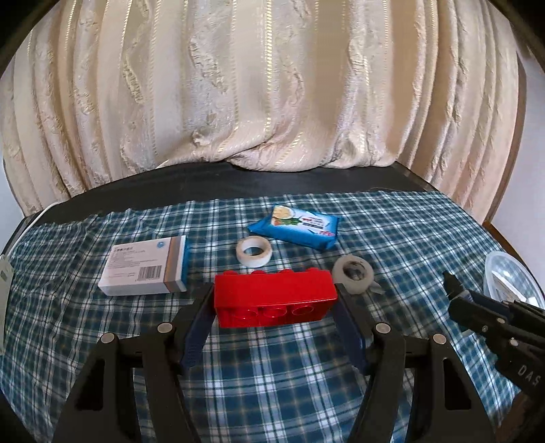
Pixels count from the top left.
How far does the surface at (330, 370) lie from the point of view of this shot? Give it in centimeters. Around 13 cm.
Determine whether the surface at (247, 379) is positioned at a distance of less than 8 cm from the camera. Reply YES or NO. NO.
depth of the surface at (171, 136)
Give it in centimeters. Depth: 34 cm.
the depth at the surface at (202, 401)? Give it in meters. Somewhere near 0.11 m.
